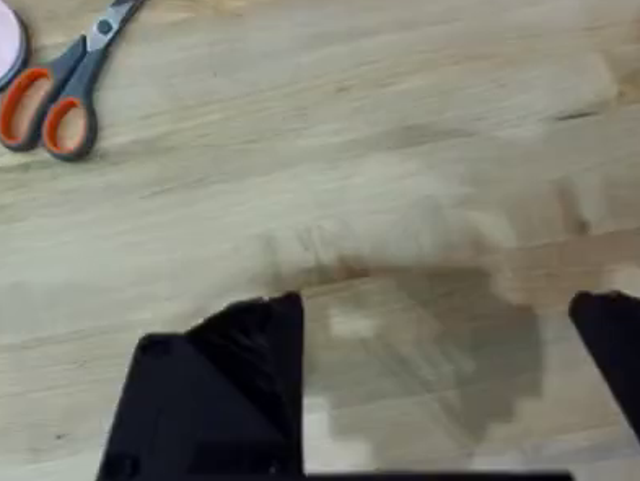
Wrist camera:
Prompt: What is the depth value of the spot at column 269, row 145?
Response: 0.459 m.

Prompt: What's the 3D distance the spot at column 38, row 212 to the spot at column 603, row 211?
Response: 0.428 m.

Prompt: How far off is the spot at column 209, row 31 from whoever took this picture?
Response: 0.474 m.

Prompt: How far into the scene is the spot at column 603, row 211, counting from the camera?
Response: 0.445 m.

